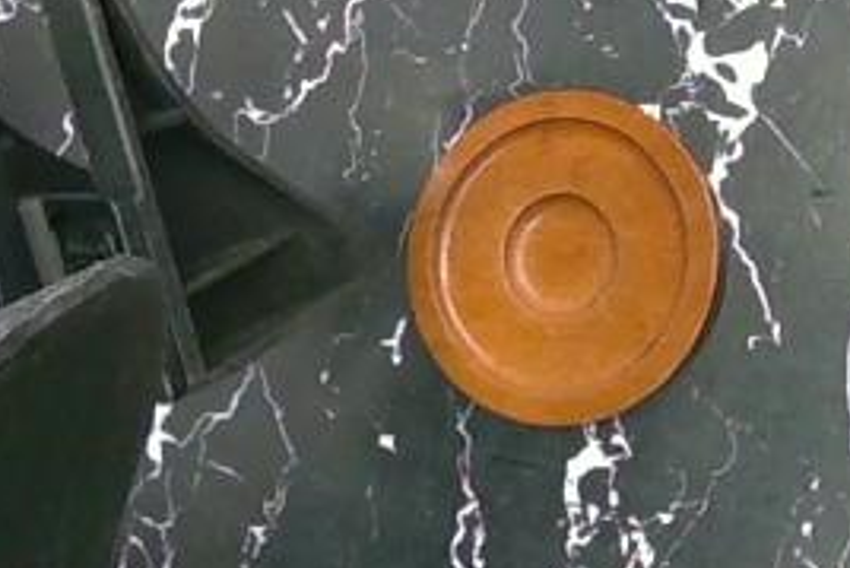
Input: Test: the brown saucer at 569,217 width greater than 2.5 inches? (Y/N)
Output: Y
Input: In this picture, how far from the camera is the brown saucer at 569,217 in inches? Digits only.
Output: 16.3
